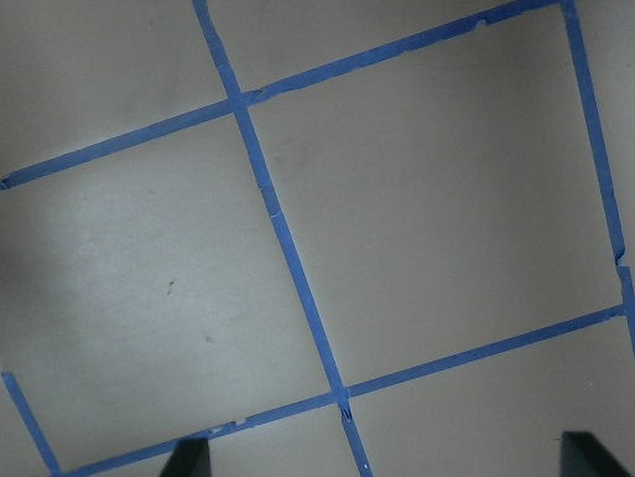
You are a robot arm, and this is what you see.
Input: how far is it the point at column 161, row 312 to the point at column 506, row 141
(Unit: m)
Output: 0.287 metres
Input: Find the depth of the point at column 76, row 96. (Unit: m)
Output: 0.408 metres
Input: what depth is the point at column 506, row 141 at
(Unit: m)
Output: 0.408 metres
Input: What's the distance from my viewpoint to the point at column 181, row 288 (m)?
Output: 0.441 metres
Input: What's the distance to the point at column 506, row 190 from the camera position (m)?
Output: 0.416 metres
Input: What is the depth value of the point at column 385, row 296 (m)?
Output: 0.439 metres
